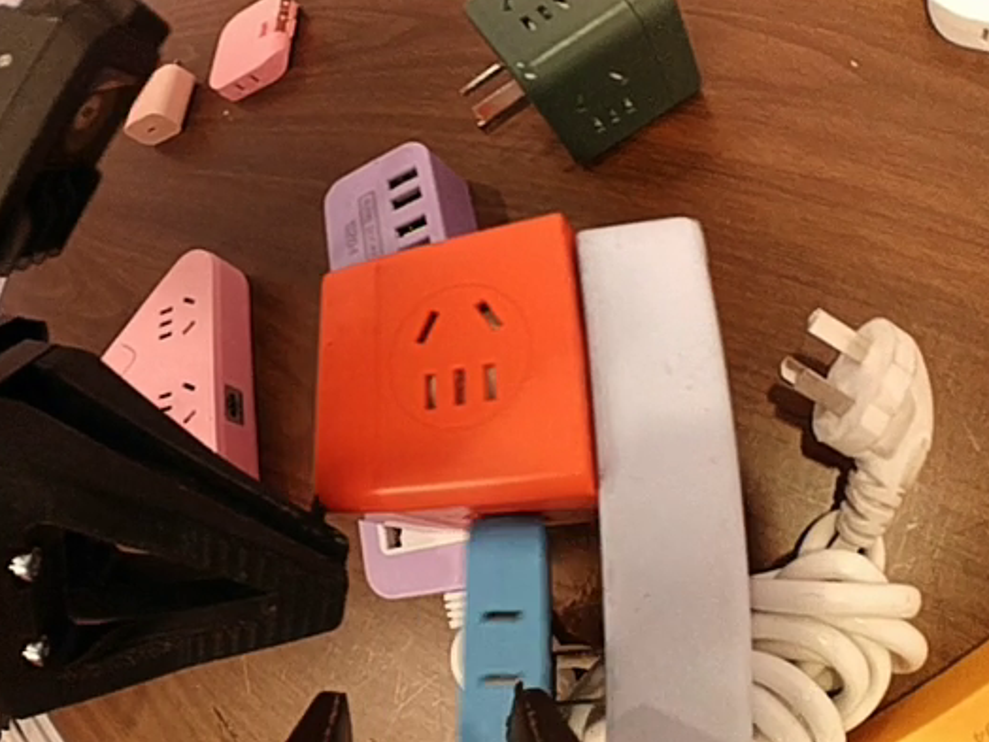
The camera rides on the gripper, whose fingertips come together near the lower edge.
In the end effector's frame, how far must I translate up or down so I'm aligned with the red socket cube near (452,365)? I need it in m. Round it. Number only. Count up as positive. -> 0.04
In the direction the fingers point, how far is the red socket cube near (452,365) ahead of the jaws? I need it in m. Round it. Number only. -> 0.06
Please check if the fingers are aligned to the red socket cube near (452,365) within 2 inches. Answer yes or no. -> yes
